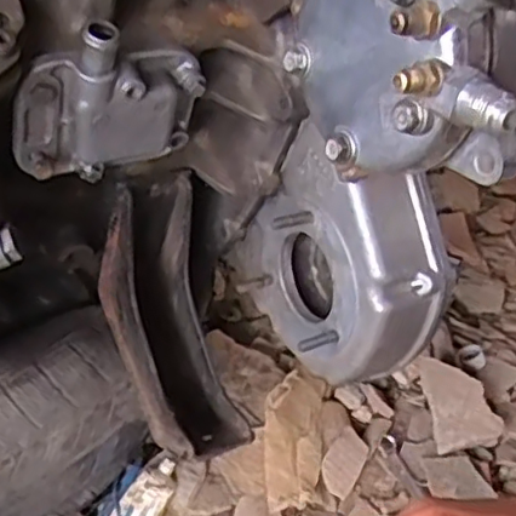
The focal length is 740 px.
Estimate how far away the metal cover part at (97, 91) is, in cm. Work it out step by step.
Endpoints: (17, 92), (204, 91)
True size ≈ 11.2 cm
Size in pixels = √((204 - 17)² + (92 - 91)²) = 187 px
Depth = focal length · true size / size in pixels = 740 · 11.2 / 187 = 44.3 cm
